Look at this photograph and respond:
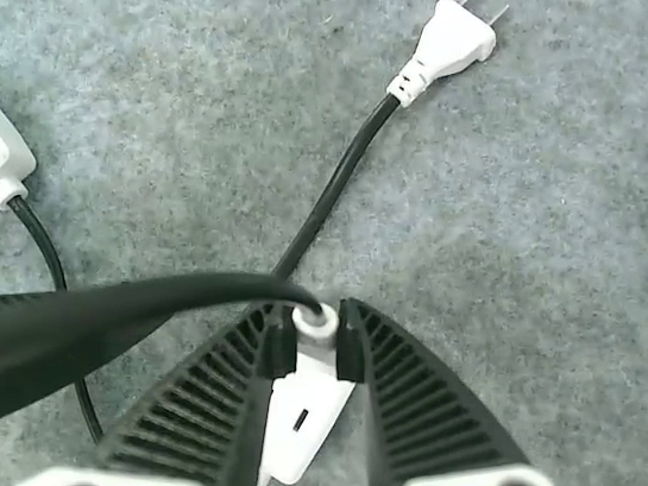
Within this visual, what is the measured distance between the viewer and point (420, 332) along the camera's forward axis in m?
0.177

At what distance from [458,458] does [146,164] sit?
6.37 inches

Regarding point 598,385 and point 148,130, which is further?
point 148,130

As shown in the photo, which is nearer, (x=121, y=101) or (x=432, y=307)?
(x=432, y=307)

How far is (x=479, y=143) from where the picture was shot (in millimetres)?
181

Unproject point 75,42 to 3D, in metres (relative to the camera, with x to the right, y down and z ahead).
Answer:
(-0.102, -0.082, 0.222)

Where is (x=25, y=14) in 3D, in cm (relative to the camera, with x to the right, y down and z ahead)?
(-12.4, -9.5, 22.6)

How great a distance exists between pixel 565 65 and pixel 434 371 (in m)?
0.129

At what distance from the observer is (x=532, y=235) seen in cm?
17.4

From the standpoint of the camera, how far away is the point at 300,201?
19.1cm

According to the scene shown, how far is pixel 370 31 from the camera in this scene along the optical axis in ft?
0.638

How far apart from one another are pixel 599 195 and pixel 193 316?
0.142 metres

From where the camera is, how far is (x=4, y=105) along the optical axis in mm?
224

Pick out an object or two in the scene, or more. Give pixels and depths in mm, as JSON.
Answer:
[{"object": "loose white two-prong plug", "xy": [452, 43], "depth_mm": 177}]

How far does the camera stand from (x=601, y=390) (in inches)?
6.46

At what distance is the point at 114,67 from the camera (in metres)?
0.215

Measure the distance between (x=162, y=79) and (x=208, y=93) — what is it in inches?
0.82
